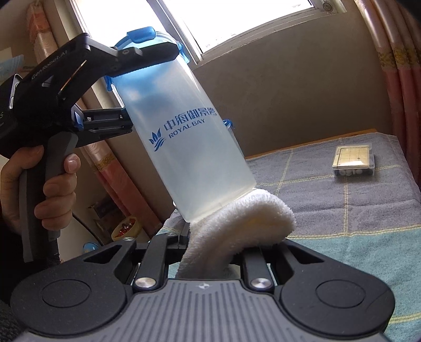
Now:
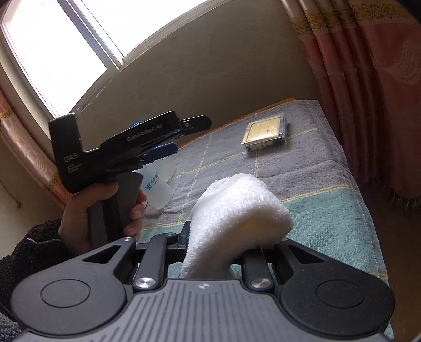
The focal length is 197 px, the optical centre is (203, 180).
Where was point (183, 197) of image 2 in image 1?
hidden
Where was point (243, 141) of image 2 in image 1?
[334, 164]
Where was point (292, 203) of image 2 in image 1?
[383, 236]
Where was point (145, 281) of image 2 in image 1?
on the gripper
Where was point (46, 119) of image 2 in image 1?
[108, 99]
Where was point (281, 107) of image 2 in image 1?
[364, 137]
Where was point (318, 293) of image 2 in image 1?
on the gripper
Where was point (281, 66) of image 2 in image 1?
[361, 94]
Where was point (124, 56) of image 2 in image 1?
[203, 52]
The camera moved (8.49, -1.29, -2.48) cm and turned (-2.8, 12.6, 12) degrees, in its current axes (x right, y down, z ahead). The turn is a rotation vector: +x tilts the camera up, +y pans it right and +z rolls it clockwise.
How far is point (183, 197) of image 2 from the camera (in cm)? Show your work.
Match in image 1: hidden, so can't triangulate
Estimated depth ≈ 41.8 cm
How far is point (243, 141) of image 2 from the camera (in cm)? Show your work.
Match in image 1: (334, 164)
Lens distortion: too large to triangulate
Estimated depth ≈ 39.5 cm
